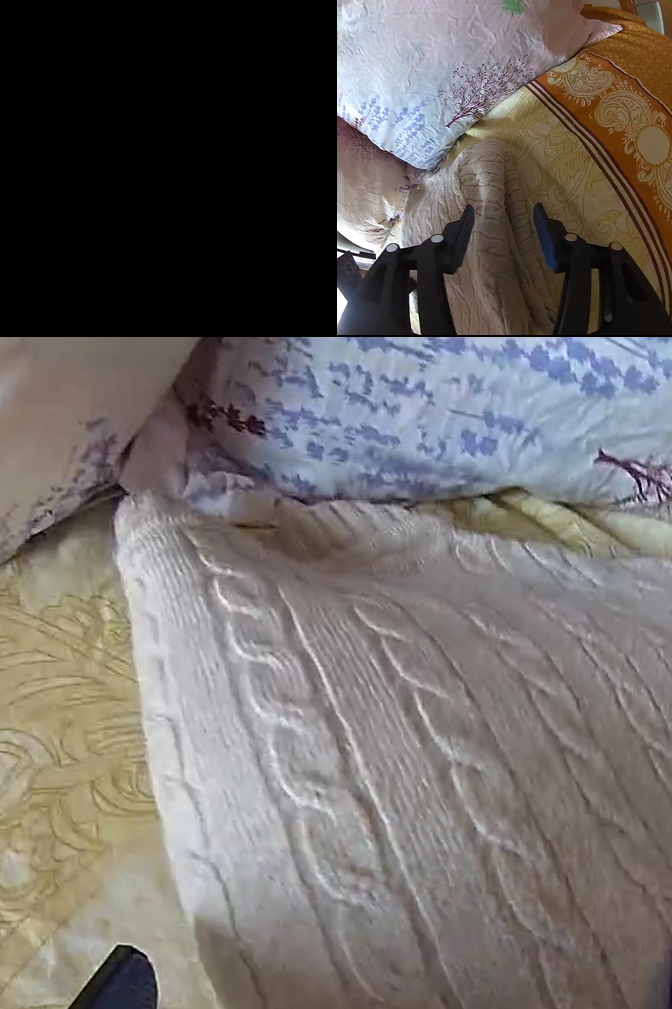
Operator: Nearer to camera: the surface at 577,419, or the surface at 438,842?
Robot: the surface at 438,842
Operator: What depth would a depth sensor at the camera report for the surface at 556,511?
Robot: about 27.4cm
Operator: farther from camera: the surface at 271,901 or the surface at 263,569?
Robot: the surface at 263,569
Operator: What's the camera depth reading for the surface at 652,629?
Robot: about 17.8cm
Operator: Compute the depth of the surface at 343,338 in camera coordinates.
Robot: about 18.7cm
Operator: distance the surface at 263,569 and the surface at 343,338
Robot: about 9.3cm
Operator: how far is the surface at 556,511 from the surface at 652,629 in real life
Robot: about 11.5cm
